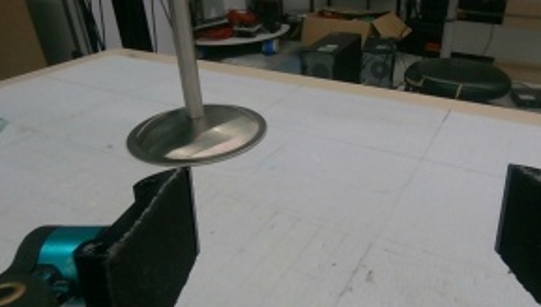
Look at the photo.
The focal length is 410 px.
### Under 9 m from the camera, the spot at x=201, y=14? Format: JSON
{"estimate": true}

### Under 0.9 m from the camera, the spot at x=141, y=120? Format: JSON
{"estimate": true}

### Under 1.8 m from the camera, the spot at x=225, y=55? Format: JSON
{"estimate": false}

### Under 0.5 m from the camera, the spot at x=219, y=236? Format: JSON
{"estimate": true}

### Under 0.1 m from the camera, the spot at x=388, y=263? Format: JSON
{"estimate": false}

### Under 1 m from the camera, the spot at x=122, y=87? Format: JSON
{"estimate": true}

